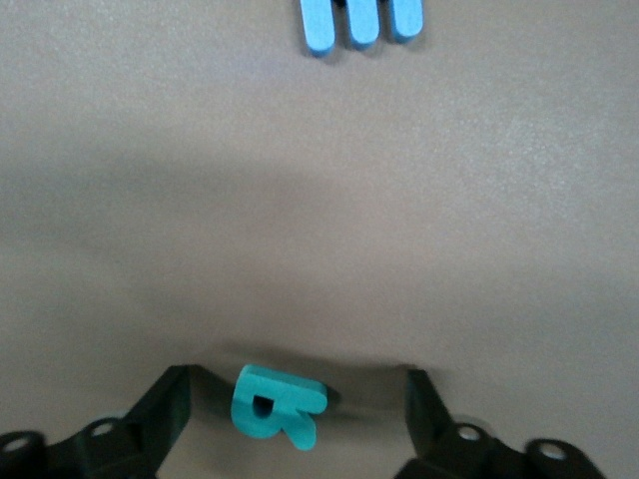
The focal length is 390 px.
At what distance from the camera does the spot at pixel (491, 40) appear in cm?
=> 12.3 centimetres
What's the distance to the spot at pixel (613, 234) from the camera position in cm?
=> 13.4 centimetres
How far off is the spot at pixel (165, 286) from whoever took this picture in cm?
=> 13.9 centimetres
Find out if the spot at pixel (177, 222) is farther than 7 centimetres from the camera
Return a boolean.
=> True
